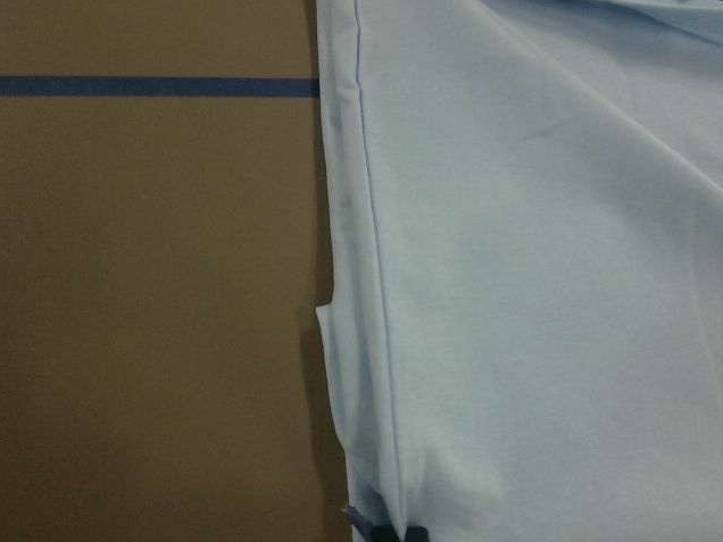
<question>Not the pixel distance, the real one: how far is the surface at [649, 264] from the surface at [540, 282]? In cm, please. A rough figure will do.</question>
<answer>approx. 5 cm</answer>
<question>Not the pixel distance, the real one: how far is the surface at [57, 415] from the surface at [199, 56]? In cm, please. A rough figure will do.</question>
<answer>approx. 16 cm</answer>
<question>Not the pixel distance, the real one: how far is the surface at [442, 213] from the surface at [92, 88]? In cm, please. A rough figure will do.</question>
<answer>approx. 15 cm</answer>
<question>How far is the surface at [199, 56] from where the picture was taken? In cm, please. A rough figure will do.</question>
<answer>approx. 23 cm</answer>
<question>What's farther from the viewpoint: the surface at [97, 507] or the surface at [540, 282]?</question>
<answer>the surface at [540, 282]</answer>
<question>How much larger is the depth of the surface at [92, 88] than that of the surface at [57, 415]? In cm, please. A rough figure will do.</question>
<answer>approx. 5 cm</answer>
